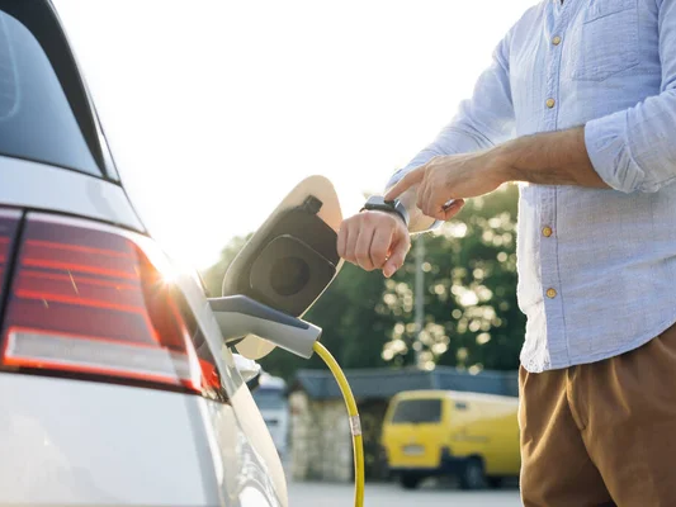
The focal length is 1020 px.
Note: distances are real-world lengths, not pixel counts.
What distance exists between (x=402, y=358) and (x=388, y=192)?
4159 centimetres

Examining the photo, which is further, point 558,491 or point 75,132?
point 558,491

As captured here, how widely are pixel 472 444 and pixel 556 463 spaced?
2169 cm

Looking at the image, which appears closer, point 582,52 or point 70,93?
point 70,93

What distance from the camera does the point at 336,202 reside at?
1.91 metres

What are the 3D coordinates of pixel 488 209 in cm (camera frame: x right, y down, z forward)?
(624, -181, 4203)

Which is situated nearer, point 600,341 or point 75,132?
point 75,132

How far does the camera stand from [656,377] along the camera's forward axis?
171 cm

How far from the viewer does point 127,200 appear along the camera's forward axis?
124 cm

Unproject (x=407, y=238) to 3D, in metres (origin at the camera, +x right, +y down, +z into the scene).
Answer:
(0.13, -0.03, 1.91)

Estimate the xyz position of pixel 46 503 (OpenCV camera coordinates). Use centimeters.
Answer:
(-29, 25, 101)

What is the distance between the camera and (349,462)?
31187mm

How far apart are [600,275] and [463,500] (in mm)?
18663

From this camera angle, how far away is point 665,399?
1691 mm

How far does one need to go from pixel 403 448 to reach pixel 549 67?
860 inches

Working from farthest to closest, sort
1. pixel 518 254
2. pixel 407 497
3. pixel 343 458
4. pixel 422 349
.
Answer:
1. pixel 422 349
2. pixel 343 458
3. pixel 407 497
4. pixel 518 254

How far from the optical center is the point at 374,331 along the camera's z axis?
4269 centimetres

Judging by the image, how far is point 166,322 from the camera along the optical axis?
1174mm

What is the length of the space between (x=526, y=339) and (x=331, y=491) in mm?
22932

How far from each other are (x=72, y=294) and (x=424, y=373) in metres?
28.2

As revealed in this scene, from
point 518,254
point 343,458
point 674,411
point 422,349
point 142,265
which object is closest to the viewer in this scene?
point 142,265

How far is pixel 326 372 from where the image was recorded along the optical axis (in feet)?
129

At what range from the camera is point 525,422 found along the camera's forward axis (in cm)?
202
